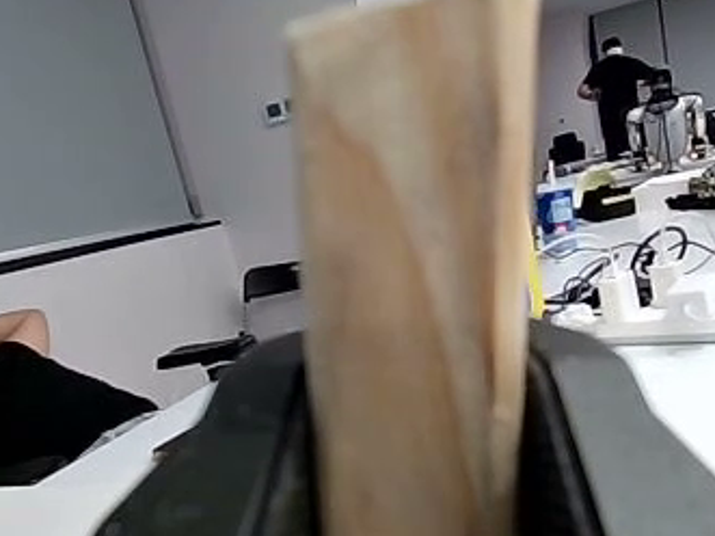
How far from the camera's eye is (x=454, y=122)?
0.066m

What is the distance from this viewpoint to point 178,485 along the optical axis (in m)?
0.064

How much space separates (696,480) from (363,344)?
0.035m

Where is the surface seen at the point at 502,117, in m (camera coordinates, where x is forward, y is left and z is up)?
(0.066, -0.014, 0.015)

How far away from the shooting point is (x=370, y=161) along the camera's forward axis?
6.8 centimetres

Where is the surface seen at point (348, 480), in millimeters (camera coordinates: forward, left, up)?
(71, 1, -23)

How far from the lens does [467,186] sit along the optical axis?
0.066 m

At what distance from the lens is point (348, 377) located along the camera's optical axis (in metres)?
0.070

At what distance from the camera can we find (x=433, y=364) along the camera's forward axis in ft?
0.222

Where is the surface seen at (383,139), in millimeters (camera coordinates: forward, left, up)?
(67, -3, 13)

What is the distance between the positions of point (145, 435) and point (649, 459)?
702mm

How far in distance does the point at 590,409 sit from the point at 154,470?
0.045 metres

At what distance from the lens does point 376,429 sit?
0.069 meters

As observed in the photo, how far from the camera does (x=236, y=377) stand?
0.253 feet

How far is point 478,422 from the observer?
0.222ft
